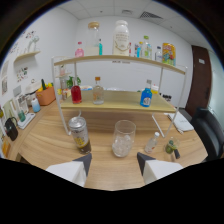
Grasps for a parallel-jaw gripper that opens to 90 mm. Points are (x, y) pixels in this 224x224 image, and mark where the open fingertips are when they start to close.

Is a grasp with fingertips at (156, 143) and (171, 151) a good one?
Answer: No

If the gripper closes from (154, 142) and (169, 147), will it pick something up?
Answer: No

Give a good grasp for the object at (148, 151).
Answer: [[148, 138], [159, 142]]

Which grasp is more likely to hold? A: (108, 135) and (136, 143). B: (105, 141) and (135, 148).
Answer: A

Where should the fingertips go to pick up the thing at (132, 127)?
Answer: [[111, 131], [137, 135]]

